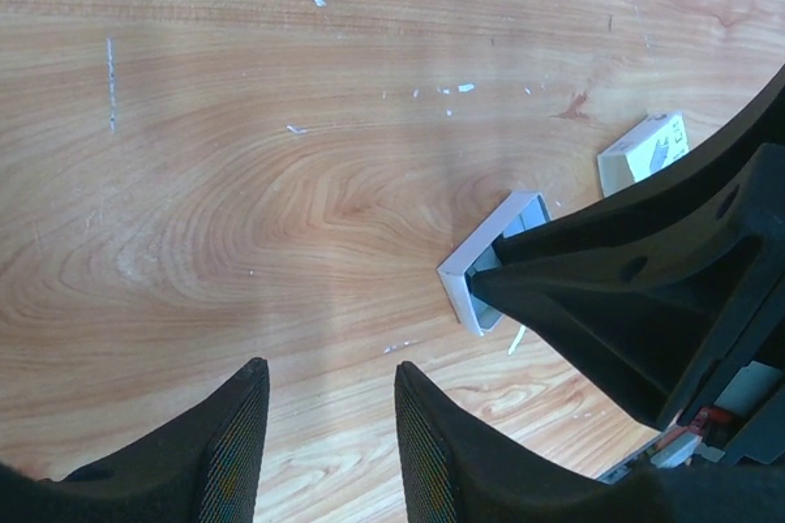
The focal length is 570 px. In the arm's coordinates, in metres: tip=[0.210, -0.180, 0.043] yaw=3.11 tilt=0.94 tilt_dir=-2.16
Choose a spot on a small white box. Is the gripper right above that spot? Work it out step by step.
Small white box: pixel (653, 145)
Spot straight below the gripper: (261, 346)
Error right in the image ≈ 0.202 m
Error up in the image ≈ 0.082 m
Image right, in the arm's axes = (cos(yaw), sin(yaw)) = (cos(3.11), sin(3.11)) = (-1.000, 0.032)
Image up, in the arm's axes = (-sin(yaw), cos(yaw)) = (-0.032, -1.000)
Move = error right × image right + error up × image up = 0.202 × (-1.000, 0.032) + 0.082 × (-0.032, -1.000) = (-0.205, -0.076) m
Goal = tip + move = (0.210, -0.180) + (-0.205, -0.076) = (0.005, -0.256) m
Distance to move = √((-0.205)² + (-0.076)²) = 0.219 m
Lined up (within 0.02 m)? 0.219 ≥ 0.02, so no
